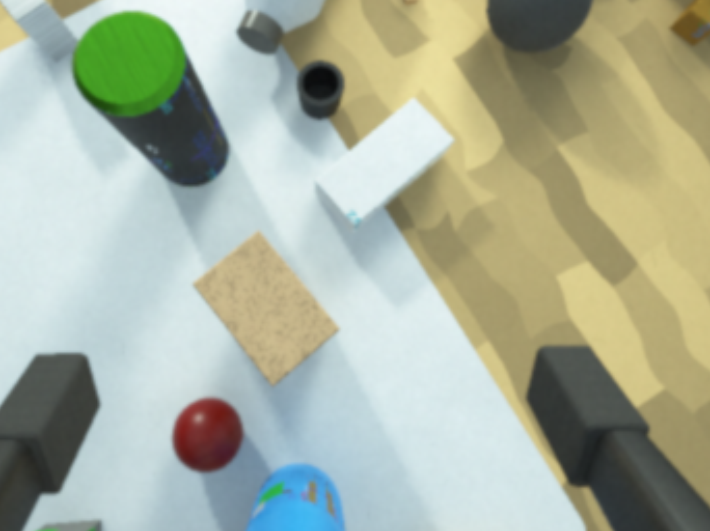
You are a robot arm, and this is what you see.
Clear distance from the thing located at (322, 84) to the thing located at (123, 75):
5.6 cm
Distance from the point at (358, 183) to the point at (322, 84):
8.9 cm
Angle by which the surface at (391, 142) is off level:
0°
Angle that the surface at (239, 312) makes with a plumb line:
90°
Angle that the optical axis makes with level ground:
82°
